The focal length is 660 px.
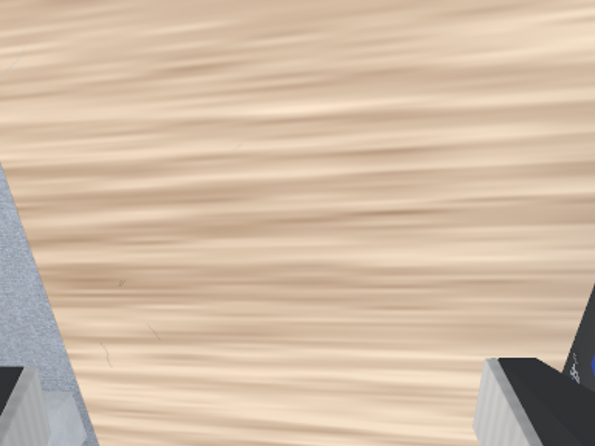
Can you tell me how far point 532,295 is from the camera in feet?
0.72

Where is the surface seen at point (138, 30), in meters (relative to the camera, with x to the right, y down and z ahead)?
(-0.049, -0.060, 0.204)

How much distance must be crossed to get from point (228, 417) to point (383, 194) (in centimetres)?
12.1

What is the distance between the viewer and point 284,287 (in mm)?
237

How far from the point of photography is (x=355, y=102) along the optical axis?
0.662 feet

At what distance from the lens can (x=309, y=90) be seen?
20.3 centimetres

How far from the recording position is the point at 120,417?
28.5 centimetres

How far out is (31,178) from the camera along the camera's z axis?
0.776 feet

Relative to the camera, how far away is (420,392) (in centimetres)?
24.7

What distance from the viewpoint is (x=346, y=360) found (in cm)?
24.7

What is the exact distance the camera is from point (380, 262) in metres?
0.23

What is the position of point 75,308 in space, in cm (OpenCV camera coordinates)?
(-9.0, 3.5, 26.1)

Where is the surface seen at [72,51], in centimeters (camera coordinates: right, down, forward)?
(-7.3, -5.6, 21.1)
